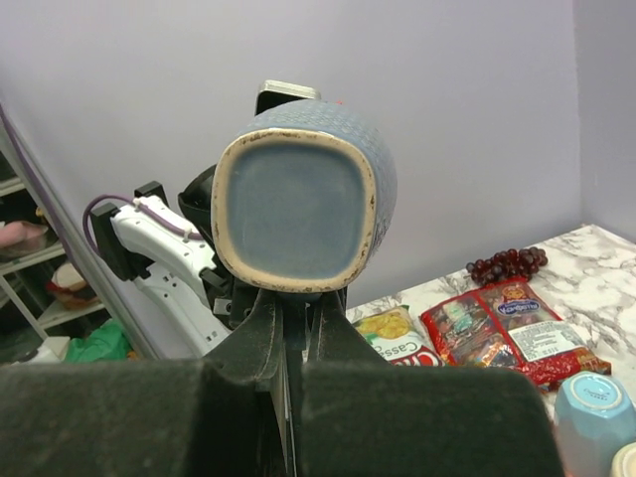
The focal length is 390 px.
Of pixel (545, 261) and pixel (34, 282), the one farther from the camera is pixel (34, 282).
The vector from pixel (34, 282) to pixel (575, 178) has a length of 2.55 metres.
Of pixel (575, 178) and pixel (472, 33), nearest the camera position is pixel (472, 33).
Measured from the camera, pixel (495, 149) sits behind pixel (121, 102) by 0.14 metres.
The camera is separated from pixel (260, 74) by 0.69 metres.
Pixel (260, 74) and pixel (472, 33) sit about 0.40 metres from each other.
